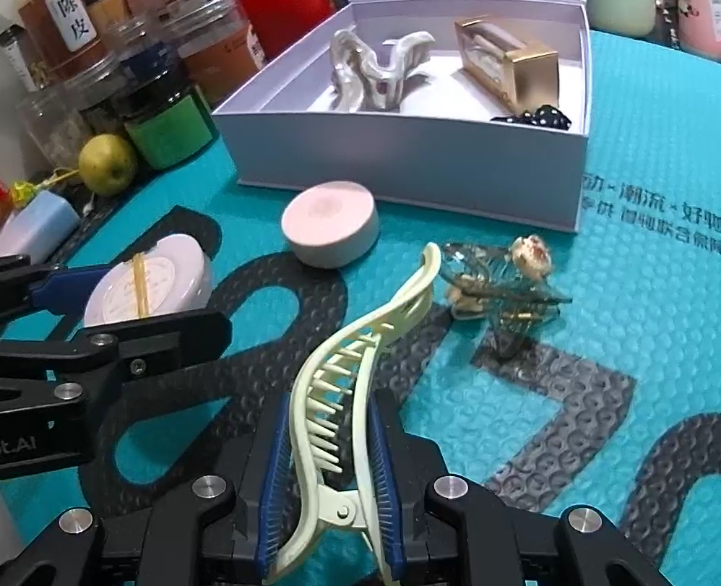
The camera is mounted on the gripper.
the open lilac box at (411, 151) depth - 21.9 cm
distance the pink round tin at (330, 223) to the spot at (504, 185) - 9.0 cm
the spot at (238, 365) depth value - 20.4 cm
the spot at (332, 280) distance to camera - 22.5 cm
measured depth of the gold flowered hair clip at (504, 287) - 16.8 cm
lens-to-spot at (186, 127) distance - 32.2 cm
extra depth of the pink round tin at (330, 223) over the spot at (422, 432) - 5.4 cm
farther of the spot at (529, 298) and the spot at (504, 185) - the spot at (504, 185)
